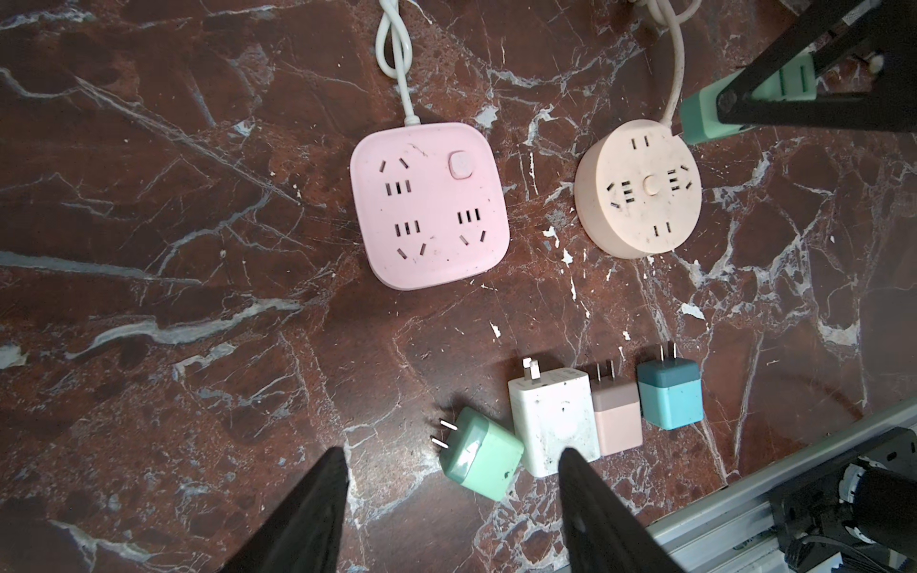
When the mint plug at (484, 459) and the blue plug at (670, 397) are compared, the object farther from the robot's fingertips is the blue plug.
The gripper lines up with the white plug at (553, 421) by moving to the right.
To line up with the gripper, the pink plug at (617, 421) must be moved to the left in this image.
